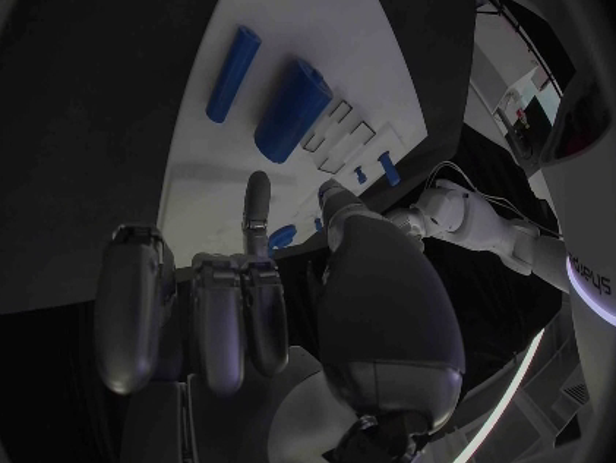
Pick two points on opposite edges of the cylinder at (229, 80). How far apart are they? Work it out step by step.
Actual size ≈ 4.5 cm
Edge pixels: (213, 121), (251, 30)
Size in pixels = √((251 − 213)² + (121 − 30)²) = 99 px
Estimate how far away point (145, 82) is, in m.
0.080
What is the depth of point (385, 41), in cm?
11.3
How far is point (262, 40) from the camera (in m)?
0.089
